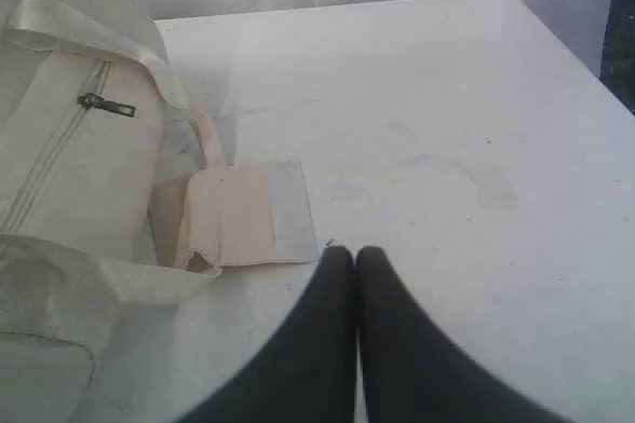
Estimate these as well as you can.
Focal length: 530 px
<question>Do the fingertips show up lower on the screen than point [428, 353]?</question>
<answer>No.</answer>
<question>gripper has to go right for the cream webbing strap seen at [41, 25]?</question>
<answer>no</answer>
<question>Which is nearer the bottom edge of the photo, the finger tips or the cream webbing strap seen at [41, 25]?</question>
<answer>The finger tips are closer to the bottom edge than the cream webbing strap seen at [41, 25].</answer>
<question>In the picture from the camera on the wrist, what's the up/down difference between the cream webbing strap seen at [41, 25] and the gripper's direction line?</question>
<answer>A correction of 0.038 m up.</answer>
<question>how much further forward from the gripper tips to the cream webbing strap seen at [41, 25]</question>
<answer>0.168 m forward.</answer>
